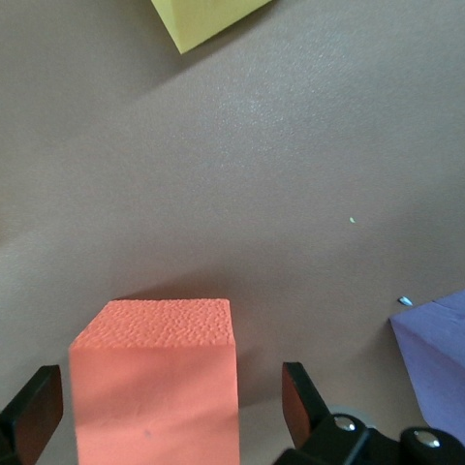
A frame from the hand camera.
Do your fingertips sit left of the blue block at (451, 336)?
yes
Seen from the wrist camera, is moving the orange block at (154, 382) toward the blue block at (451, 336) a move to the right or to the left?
right
